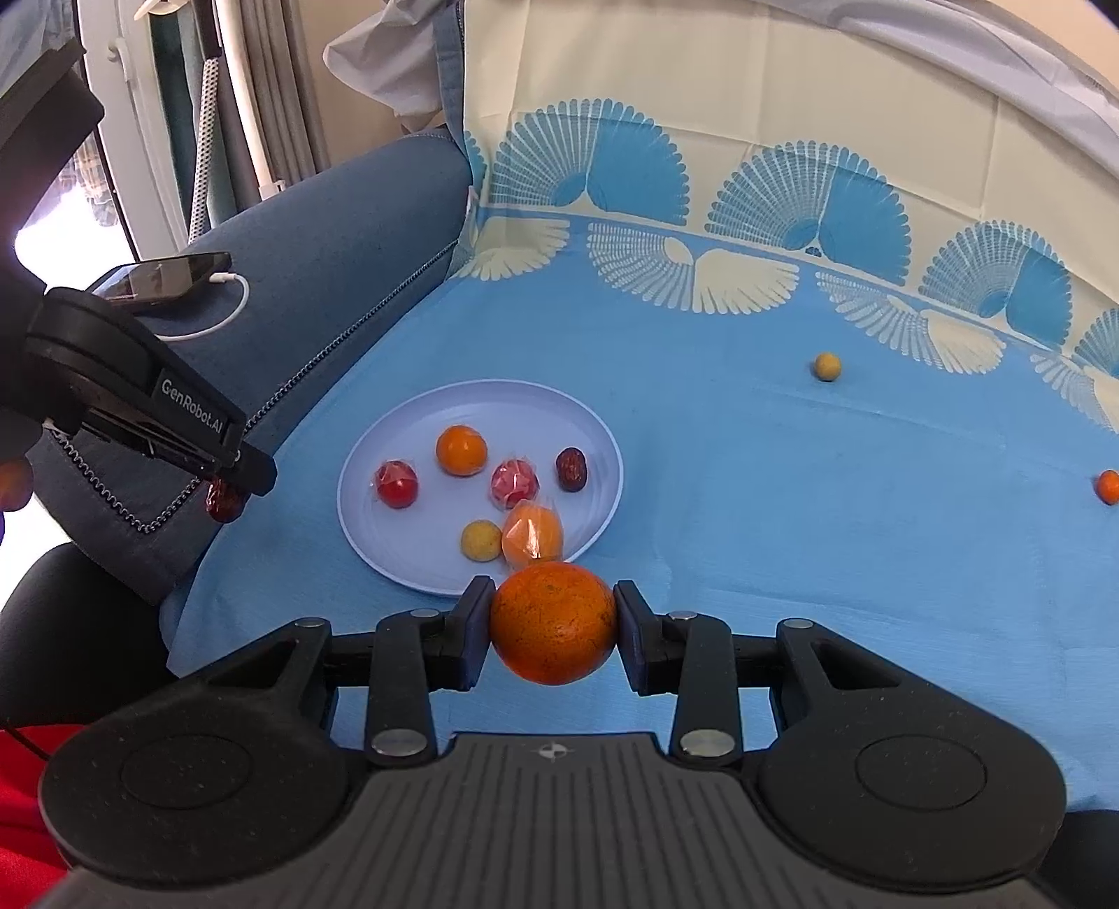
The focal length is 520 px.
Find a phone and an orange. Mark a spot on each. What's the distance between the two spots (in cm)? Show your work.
Phone: at (145, 285), depth ~ 30.8 cm
Orange: at (553, 617), depth ~ 12.0 cm
Difference in the image plane ~ 38.0 cm
Depth difference = 30.8 - 12.0 = 18.8 cm
Total distance = sqrt(difference in the image plane**2 + depth difference**2) = sqrt(38.0**2 + 18.8**2) = 42.4 cm
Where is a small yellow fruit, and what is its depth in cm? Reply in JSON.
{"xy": [480, 541], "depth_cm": 32.7}
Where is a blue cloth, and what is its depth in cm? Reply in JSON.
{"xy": [910, 506], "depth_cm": 34.4}
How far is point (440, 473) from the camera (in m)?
0.387
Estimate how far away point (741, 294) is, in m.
0.566
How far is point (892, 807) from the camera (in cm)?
3.9
